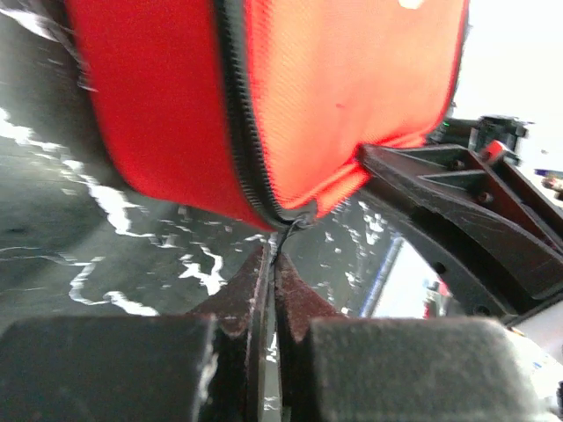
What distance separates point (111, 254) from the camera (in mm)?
174

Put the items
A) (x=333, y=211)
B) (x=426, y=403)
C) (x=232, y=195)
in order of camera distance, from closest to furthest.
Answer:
(x=426, y=403)
(x=232, y=195)
(x=333, y=211)

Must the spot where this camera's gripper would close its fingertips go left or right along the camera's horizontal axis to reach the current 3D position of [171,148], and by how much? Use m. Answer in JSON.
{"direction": "left", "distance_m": 0.036}

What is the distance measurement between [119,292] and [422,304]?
36.43 inches

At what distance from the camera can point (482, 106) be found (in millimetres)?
875

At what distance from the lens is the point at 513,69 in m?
0.765

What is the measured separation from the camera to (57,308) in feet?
0.519

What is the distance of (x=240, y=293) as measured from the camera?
95mm

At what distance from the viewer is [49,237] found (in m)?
0.149

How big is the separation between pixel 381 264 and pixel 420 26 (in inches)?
16.01

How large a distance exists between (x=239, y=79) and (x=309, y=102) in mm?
38

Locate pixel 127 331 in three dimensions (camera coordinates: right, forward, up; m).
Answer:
(-0.014, 0.033, -0.011)

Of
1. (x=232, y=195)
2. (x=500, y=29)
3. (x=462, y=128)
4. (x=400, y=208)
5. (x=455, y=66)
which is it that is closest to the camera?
(x=232, y=195)

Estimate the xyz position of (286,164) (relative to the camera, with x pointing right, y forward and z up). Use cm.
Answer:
(0.4, 12.0, 1.7)

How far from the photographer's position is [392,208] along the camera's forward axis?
206 millimetres

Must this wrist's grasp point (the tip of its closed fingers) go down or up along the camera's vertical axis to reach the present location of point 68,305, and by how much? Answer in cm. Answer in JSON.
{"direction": "down", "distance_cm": 2.5}

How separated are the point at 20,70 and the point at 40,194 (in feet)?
0.158

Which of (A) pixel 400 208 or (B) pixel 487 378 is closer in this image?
(B) pixel 487 378

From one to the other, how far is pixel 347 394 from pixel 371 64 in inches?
6.43

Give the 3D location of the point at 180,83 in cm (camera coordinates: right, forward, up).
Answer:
(-2.9, 10.6, 4.0)

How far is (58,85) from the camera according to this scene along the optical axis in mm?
139

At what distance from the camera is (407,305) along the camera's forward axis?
77.6 centimetres

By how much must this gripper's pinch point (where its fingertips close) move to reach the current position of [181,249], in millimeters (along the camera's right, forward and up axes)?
(-55, 61, -3)

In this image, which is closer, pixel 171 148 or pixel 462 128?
pixel 171 148

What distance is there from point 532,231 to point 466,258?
3.5 cm

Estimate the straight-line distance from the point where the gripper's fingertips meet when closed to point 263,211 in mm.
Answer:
37

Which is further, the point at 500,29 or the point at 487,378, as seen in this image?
the point at 500,29
